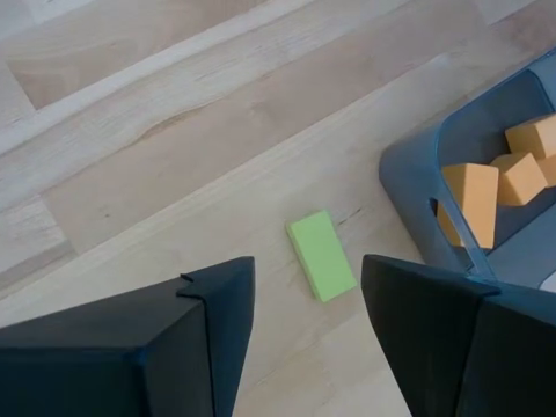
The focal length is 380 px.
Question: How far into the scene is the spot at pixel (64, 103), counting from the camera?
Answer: About 0.239 meters.

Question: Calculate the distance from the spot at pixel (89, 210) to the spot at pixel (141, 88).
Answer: About 0.088 meters.

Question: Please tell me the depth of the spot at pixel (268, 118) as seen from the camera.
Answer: About 0.273 meters.

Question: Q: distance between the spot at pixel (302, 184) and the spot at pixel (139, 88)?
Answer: About 0.131 meters.

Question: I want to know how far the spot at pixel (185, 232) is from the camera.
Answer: About 0.257 meters.

